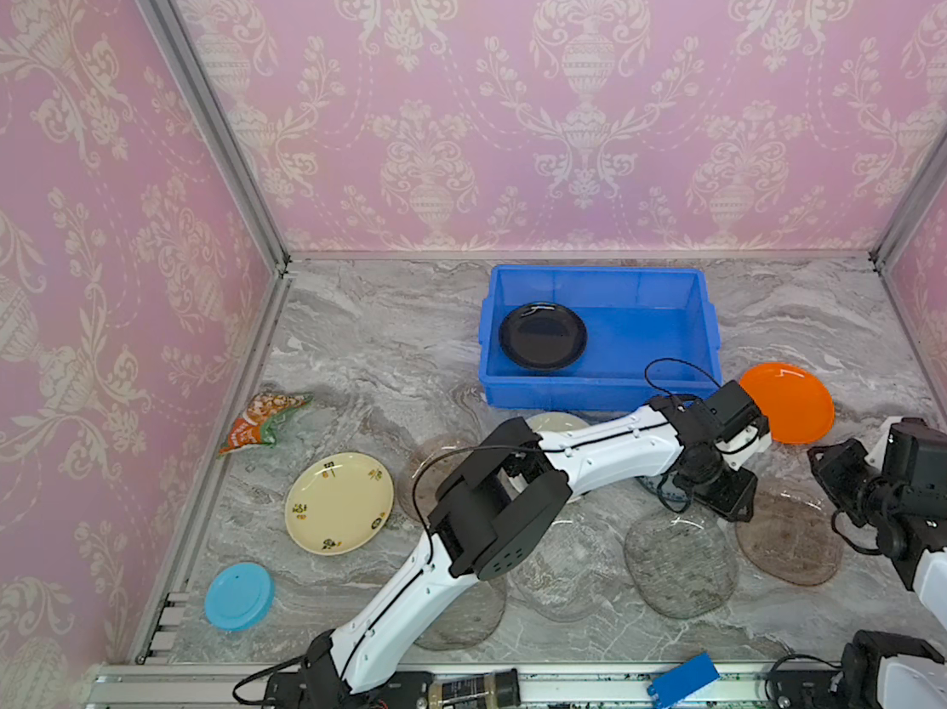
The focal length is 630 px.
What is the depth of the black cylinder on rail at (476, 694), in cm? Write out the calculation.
Actual span: about 10.7 cm
Endpoints: (430, 702), (521, 686)
Span in pixels = sqrt((521 - 430)^2 + (702 - 686)^2) = 92 px
Depth = focal length * actual span / span in pixels = 630 * 10.7 / 92 = 73.3 cm
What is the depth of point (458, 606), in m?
0.83
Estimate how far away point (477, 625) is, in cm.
81.4
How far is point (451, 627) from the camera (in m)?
0.81
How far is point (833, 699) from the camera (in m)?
0.75
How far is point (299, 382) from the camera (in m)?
1.06
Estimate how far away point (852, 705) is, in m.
0.68
